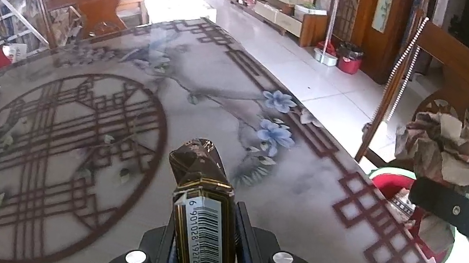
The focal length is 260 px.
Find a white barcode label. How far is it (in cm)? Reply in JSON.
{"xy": [203, 211], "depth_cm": 8.1}
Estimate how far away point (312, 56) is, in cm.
229.4
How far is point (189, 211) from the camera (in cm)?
8.1
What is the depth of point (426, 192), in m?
0.118
